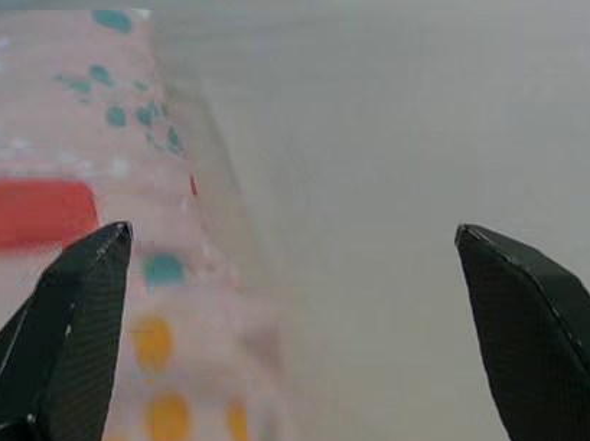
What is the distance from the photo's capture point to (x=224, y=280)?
249mm

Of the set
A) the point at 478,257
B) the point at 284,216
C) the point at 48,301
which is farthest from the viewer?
the point at 284,216

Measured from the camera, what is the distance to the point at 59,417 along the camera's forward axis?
2.86 inches

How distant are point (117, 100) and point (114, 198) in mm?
114

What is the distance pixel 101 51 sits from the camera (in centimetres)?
38.1

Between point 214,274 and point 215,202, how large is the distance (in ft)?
0.46

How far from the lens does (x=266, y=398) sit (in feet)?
0.64

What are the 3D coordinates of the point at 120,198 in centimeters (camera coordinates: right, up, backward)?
(-7.1, 0.9, -23.5)

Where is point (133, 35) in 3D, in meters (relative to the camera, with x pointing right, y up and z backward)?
(-0.137, 0.157, -0.476)

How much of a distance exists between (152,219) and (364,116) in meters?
0.27

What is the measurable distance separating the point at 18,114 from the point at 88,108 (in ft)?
0.13

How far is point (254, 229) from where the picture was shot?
36.2 cm

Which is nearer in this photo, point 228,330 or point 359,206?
point 228,330

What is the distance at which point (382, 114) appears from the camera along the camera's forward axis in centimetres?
47.1

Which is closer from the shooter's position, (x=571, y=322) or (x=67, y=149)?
(x=571, y=322)

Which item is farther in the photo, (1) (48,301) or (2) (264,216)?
(2) (264,216)

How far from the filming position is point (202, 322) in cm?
18.5

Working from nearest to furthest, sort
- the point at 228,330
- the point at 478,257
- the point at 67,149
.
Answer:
the point at 478,257
the point at 228,330
the point at 67,149

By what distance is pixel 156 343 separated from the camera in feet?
0.57

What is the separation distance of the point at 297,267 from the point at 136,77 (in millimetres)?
166

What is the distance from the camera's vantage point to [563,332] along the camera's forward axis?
81mm

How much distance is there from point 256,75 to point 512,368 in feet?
1.55

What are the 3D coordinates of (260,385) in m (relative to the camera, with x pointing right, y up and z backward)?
(-0.012, -0.053, -0.194)
